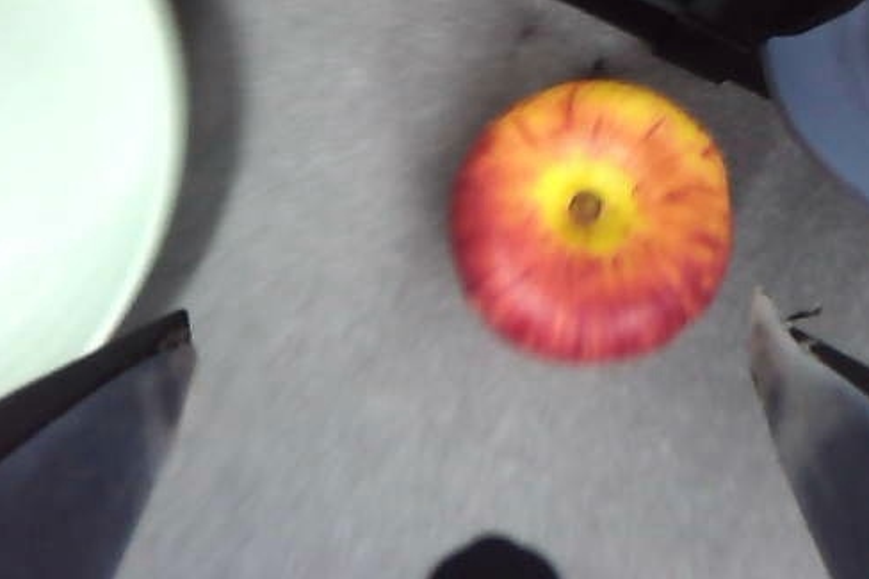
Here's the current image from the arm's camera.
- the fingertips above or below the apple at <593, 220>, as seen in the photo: Below.
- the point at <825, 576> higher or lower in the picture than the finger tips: Lower.
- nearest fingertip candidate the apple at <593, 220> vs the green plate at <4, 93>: The apple.
